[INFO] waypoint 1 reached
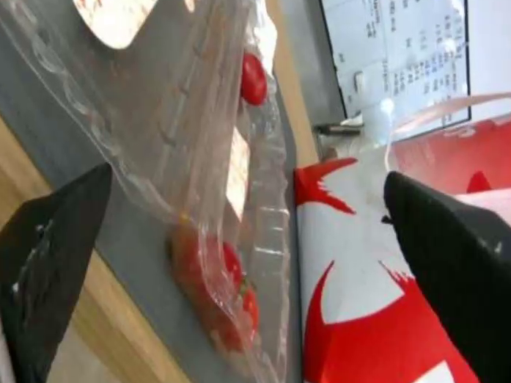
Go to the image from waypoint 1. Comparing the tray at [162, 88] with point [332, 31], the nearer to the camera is the tray at [162, 88].
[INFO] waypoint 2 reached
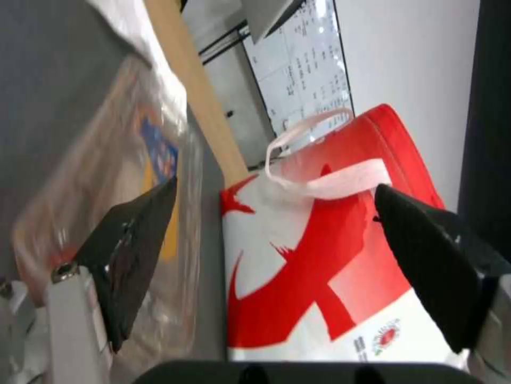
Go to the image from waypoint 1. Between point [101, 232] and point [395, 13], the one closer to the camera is point [101, 232].
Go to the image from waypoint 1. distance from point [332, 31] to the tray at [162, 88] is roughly 313 centimetres
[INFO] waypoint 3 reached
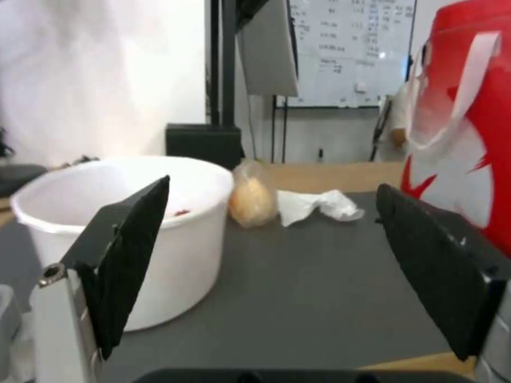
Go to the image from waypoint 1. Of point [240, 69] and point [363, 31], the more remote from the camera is point [363, 31].
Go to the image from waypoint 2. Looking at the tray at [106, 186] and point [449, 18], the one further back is point [449, 18].
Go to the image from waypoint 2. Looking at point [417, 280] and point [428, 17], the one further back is point [428, 17].
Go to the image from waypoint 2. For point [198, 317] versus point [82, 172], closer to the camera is point [82, 172].
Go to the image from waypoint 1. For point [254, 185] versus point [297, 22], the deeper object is point [297, 22].
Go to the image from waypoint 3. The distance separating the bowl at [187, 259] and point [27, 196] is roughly 17 centimetres.
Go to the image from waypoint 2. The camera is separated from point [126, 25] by 30 centimetres.
